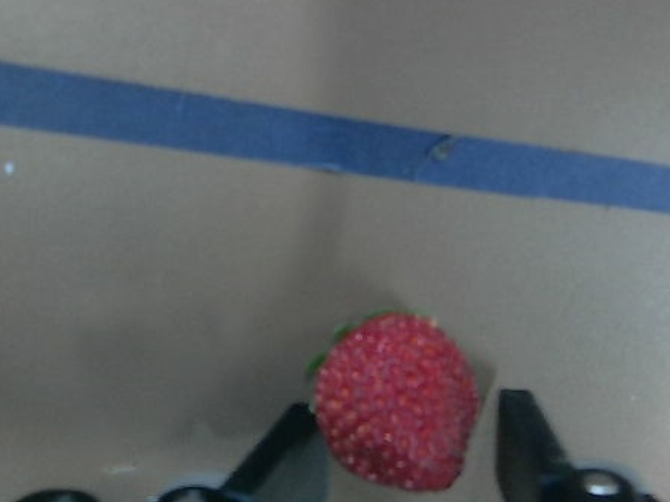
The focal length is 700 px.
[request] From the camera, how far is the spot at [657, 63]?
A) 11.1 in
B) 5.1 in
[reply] B
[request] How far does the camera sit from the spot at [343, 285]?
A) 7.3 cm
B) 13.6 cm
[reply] B
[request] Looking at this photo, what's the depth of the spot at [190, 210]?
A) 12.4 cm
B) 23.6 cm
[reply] A
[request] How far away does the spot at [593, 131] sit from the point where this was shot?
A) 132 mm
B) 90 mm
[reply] A
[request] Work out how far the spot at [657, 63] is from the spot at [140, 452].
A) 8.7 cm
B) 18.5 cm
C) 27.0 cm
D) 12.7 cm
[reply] D
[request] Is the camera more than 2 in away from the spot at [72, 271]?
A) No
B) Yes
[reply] B
